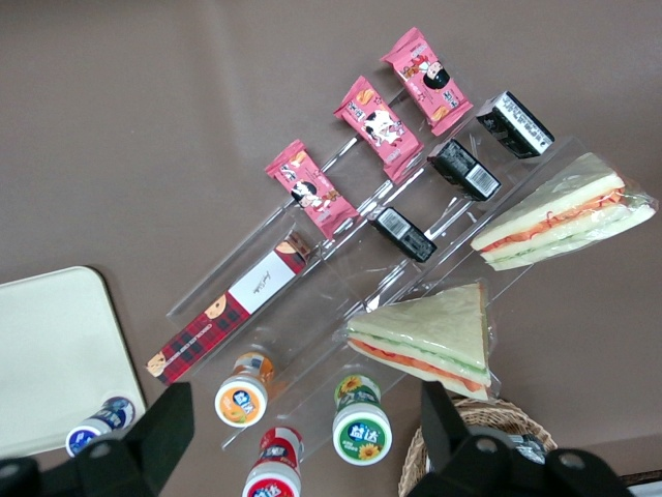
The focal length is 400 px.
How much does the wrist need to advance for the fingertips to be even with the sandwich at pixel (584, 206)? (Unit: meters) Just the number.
0.190
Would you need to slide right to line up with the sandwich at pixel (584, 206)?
yes
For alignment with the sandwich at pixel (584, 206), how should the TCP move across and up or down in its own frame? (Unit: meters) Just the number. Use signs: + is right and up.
0.219, 0.066
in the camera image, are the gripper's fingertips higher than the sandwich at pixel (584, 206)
no
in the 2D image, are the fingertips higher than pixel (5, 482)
yes
